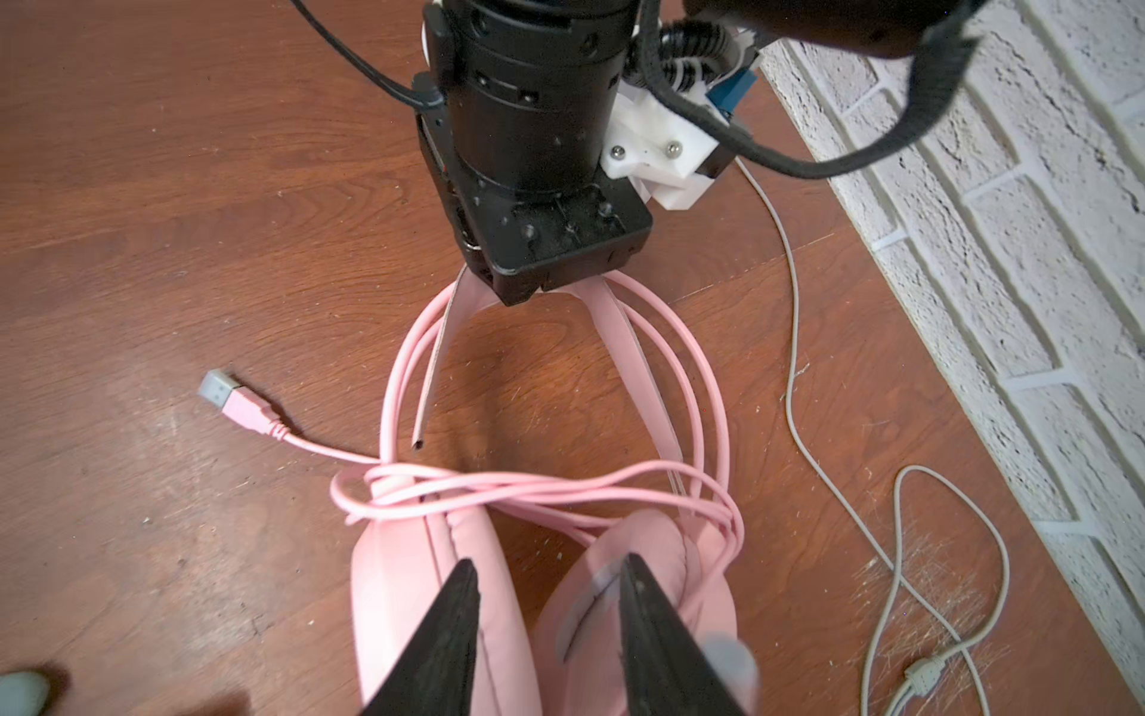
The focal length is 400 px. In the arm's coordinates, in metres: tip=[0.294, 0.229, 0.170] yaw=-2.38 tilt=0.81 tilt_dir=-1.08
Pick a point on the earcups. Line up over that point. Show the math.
Earcups: at (403, 589)
Where the gripper would land: (471, 520)
Error right in the picture ≈ -0.033 m
Error up in the picture ≈ -0.010 m
Picture right, in the arm's axes = (cos(yaw), sin(yaw)) = (cos(-2.38), sin(-2.38)) = (-0.724, -0.690)
Picture up, in the arm's axes = (-sin(yaw), cos(yaw)) = (0.690, -0.724)
Move = error right × picture right + error up × picture up = -0.033 × (-0.724, -0.690) + (-0.010) × (0.690, -0.724) = (0.017, 0.030) m
New position = tip + move = (0.294, 0.229) + (0.017, 0.030) = (0.311, 0.259) m
Distance to move = √(0.017² + 0.030²) = 0.034 m
Lined up before moving (within 0.02 m)? 0.034 ≥ 0.02, so no
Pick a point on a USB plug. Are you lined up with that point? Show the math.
USB plug: at (239, 406)
Where the gripper would land: (471, 520)
Error right in the picture ≈ -0.134 m
Error up in the picture ≈ 0.060 m
Picture right, in the arm's axes = (cos(yaw), sin(yaw)) = (cos(-2.38), sin(-2.38)) = (-0.724, -0.690)
Picture up, in the arm's axes = (-sin(yaw), cos(yaw)) = (0.690, -0.724)
Move = error right × picture right + error up × picture up = -0.134 × (-0.724, -0.690) + 0.060 × (0.690, -0.724) = (0.138, 0.049) m
New position = tip + move = (0.294, 0.229) + (0.138, 0.049) = (0.432, 0.278) m
Distance to move = √(0.138² + 0.049²) = 0.146 m
Lined up (within 0.02 m)? 0.146 ≥ 0.02, so no
